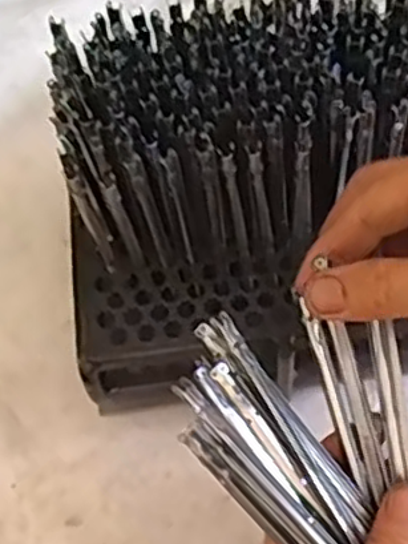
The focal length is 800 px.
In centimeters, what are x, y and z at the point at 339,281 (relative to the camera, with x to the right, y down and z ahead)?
(4.8, 0.3, 28.1)

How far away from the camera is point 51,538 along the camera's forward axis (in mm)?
389

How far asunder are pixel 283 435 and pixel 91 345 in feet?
0.336

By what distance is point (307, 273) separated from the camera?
299mm

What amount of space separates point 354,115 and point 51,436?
0.734 feet

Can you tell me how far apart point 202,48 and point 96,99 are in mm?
48

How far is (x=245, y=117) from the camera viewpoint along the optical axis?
31.2 centimetres

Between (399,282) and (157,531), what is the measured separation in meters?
0.194

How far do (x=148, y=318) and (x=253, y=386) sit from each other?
7.5 centimetres

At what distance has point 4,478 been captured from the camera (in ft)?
1.331

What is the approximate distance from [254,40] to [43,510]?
24.2 cm

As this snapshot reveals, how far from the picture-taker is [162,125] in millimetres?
315

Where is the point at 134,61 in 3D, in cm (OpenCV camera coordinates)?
(-2.7, -8.4, 33.1)

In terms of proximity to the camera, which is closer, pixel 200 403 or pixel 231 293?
pixel 200 403

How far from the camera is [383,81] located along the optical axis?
316 mm

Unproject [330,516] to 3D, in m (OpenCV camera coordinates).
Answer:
(0.046, 0.089, 0.286)

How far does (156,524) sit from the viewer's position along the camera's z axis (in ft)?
1.274

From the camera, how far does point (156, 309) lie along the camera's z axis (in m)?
0.355

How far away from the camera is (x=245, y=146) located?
30.7 cm

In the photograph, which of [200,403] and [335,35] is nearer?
[200,403]
